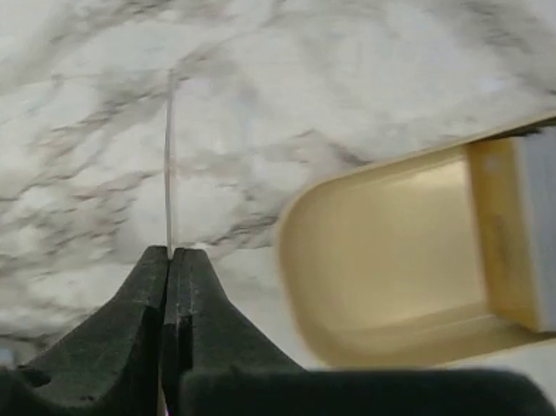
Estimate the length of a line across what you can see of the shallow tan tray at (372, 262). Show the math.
Actual size ~ 10.5 cm
Opposite edges: (449, 145), (491, 350)
Size in pixels = sqrt((491 - 449)**2 + (350 - 145)**2) = 209 px
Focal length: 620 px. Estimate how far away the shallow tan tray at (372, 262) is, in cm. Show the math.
Depth = focal length * actual size / size in pixels = 620 * 10.5 / 209 = 31.1 cm
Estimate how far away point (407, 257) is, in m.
0.328
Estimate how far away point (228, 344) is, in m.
0.086
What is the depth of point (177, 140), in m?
0.360
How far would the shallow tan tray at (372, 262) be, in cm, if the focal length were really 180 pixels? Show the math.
Depth = focal length * actual size / size in pixels = 180 * 10.5 / 209 = 9.0 cm
